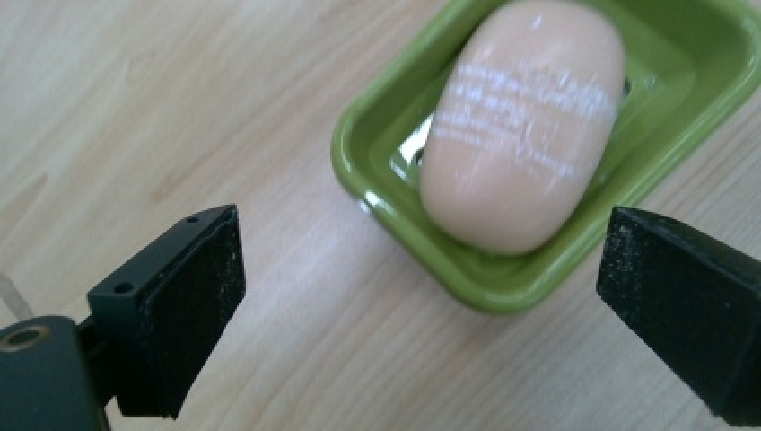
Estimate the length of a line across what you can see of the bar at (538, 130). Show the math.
Real size ≈ 5.5 cm
Edge pixels: (444, 92), (601, 155)
Size in the image = sqrt((601 - 444)^2 + (155 - 92)^2) = 169 px
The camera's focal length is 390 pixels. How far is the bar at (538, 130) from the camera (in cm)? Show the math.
Distance = focal length * real size / size in the image = 390 * 5.5 / 169 = 12.7 cm
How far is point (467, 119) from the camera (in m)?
0.128
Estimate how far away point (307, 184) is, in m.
0.175
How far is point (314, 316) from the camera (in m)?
0.169
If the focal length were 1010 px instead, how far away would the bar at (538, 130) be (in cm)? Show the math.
Distance = focal length * real size / size in the image = 1010 * 5.5 / 169 = 32.9 cm
